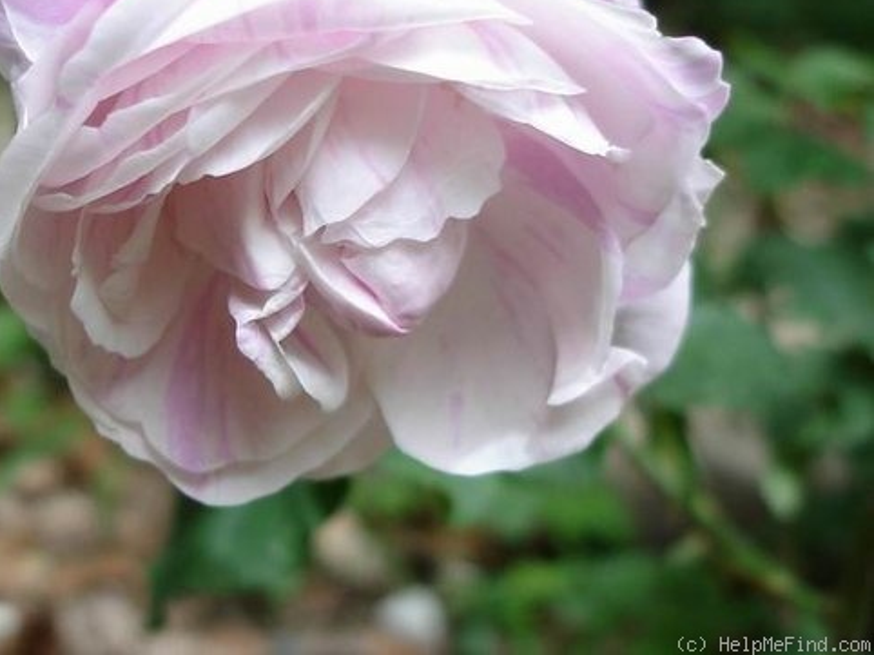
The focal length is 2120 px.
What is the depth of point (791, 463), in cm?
34.4
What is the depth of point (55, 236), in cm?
22.9
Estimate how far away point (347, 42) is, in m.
0.22
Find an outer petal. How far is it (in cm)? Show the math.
Location: (205, 409)
Endpoints: (57, 354), (336, 452)
Apparent size = √((336 - 57)² + (452 - 354)²) = 296 px
Physical size ≈ 3.3 cm
Depth = focal length · physical size / apparent size = 2120 · 3.3 / 296 = 23.6 cm
